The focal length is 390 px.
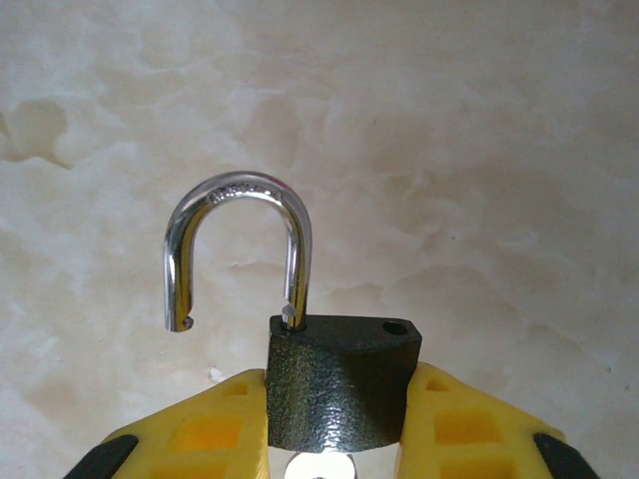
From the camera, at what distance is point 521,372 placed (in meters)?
0.136

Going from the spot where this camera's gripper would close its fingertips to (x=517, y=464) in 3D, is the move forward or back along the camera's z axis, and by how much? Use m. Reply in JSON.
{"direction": "back", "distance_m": 0.037}

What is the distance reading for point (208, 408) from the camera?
7.2 cm

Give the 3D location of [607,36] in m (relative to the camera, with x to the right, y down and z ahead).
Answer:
(0.092, -0.066, 0.124)

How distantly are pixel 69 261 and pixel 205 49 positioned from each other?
0.104 metres

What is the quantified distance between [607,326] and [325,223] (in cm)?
10.2

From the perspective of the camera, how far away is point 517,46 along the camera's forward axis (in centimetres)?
12.8

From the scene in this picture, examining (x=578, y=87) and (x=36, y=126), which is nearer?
(x=578, y=87)

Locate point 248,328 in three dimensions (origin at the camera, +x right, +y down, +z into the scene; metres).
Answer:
(-0.028, 0.033, 0.152)

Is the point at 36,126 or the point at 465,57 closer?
the point at 465,57

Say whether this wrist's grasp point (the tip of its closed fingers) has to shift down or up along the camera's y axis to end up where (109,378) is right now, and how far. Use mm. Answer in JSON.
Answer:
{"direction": "down", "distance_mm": 22}

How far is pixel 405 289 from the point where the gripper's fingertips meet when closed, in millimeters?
59

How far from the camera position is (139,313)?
0.525 ft

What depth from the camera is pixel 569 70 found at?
0.414 ft

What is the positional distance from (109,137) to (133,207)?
30mm

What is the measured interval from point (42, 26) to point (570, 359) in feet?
0.778

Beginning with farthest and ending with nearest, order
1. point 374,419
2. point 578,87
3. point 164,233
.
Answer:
1. point 164,233
2. point 578,87
3. point 374,419

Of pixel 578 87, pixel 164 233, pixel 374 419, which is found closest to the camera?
pixel 374 419

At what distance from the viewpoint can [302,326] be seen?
0.083m

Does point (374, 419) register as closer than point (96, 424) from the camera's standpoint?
Yes

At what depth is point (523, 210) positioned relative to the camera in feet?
0.433

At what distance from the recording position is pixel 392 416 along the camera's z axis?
0.069 metres

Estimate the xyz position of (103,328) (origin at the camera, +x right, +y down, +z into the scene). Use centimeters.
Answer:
(-9.1, 3.6, 16.4)

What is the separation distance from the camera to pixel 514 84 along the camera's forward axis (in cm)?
12.9

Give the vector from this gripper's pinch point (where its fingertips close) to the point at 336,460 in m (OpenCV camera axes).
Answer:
(0.004, 0.017, 0.000)

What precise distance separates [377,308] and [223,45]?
11.3cm

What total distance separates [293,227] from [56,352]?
151 mm
